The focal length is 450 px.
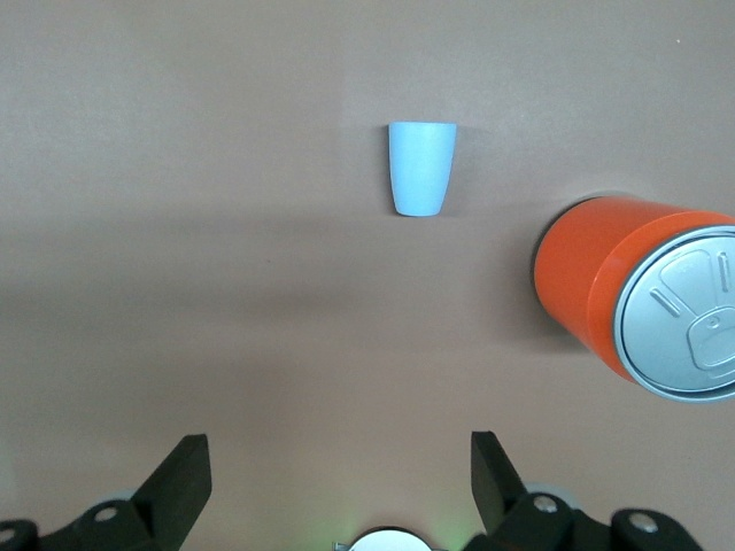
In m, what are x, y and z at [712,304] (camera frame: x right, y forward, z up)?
(0.296, 0.381, -0.024)

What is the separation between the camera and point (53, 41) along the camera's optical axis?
1.772ft

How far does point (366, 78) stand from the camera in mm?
536

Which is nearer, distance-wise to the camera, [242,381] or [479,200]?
[479,200]

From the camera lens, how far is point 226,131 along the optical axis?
22.03 inches

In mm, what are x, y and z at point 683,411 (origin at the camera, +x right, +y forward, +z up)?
(446, 626, -191)

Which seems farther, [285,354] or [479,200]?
[285,354]

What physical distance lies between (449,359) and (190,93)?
1.599 ft

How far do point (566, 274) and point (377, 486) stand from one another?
0.43m

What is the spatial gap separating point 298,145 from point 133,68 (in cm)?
22.2

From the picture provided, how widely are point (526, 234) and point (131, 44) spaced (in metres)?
0.55

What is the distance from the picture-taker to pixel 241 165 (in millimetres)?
570

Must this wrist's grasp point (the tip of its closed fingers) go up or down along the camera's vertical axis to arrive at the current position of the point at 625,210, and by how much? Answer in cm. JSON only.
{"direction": "up", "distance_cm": 13.0}

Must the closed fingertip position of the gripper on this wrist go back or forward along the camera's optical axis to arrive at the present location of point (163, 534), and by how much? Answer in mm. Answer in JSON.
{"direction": "back", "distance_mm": 46}

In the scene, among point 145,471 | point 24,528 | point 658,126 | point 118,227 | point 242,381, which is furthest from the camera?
point 145,471

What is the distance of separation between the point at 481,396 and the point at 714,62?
0.50 meters

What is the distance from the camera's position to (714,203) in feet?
1.81

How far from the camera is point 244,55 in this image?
0.54 meters

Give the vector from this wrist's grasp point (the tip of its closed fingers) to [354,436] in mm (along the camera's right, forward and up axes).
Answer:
(-13, 501, -179)

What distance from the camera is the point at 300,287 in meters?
0.61

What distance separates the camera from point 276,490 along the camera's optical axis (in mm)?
698

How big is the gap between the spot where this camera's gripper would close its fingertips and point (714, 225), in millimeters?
378

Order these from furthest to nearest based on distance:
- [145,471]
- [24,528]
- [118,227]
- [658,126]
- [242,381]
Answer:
[145,471] → [242,381] → [118,227] → [658,126] → [24,528]

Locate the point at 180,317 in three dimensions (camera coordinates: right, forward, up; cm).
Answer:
(-26.9, 62.8, -5.7)

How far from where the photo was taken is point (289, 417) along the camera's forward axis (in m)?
0.66

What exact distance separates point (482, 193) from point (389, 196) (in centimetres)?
11.8
